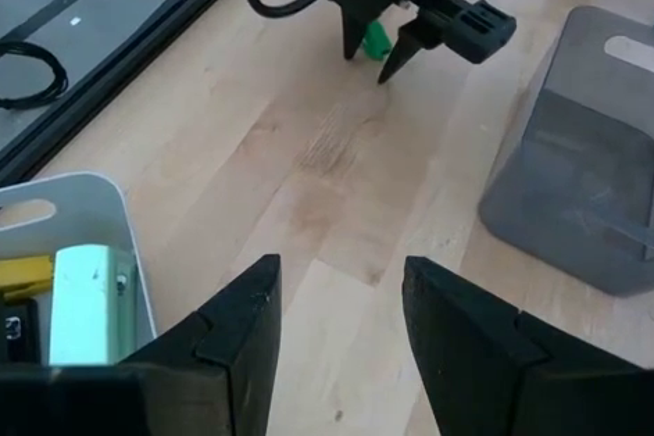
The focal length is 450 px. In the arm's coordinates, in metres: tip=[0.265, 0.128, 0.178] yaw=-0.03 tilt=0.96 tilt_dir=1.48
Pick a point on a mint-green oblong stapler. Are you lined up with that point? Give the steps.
Mint-green oblong stapler: pixel (82, 304)
Going straight down, the gripper lands at: (290, 405)
Error right in the picture ≈ -0.110 m
Error up in the picture ≈ 0.036 m
Picture right, in the arm's axes = (cos(yaw), sin(yaw)) = (cos(-0.03), sin(-0.03)) = (1.000, -0.030)
Picture up, in the arm's axes = (-sin(yaw), cos(yaw)) = (0.030, 1.000)
Move = error right × picture right + error up × picture up = -0.110 × (1.000, -0.030) + 0.036 × (0.030, 1.000) = (-0.109, 0.039) m
Target = tip + move = (0.265, 0.128) + (-0.109, 0.039) = (0.156, 0.167) m
Length of the move = √((-0.109)² + 0.039²) = 0.116 m
Lined up (within 0.02 m)? 0.116 ≥ 0.02, so no
